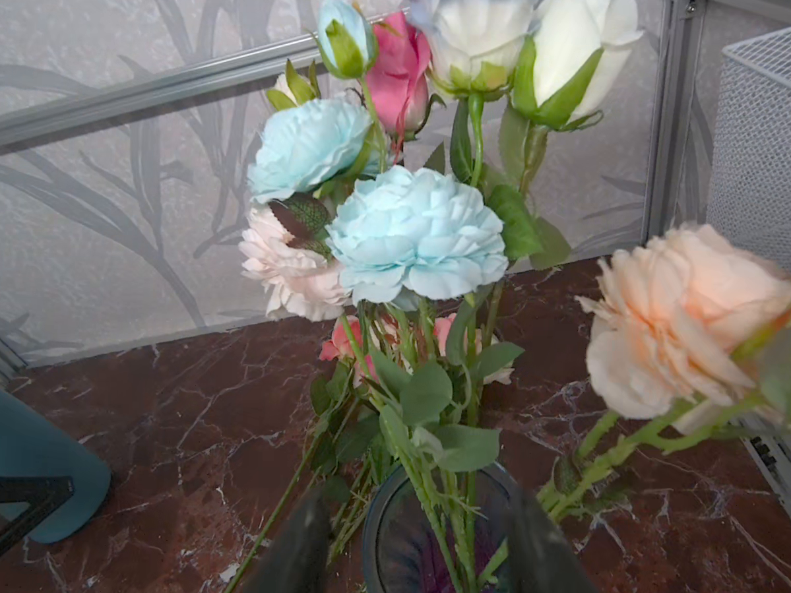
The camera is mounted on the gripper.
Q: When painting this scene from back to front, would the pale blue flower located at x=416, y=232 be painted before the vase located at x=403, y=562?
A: No.
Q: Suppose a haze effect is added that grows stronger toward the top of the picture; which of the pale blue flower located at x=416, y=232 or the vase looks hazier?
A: The pale blue flower.
